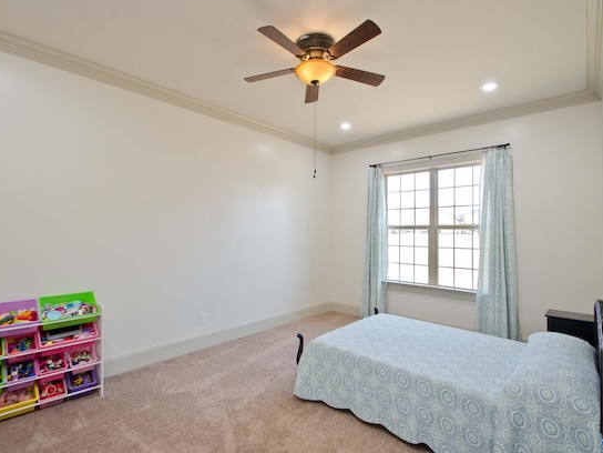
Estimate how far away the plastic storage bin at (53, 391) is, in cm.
249.5
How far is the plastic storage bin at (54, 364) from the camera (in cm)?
252.9
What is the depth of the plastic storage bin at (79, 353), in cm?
267.6
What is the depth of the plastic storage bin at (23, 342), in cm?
243.9
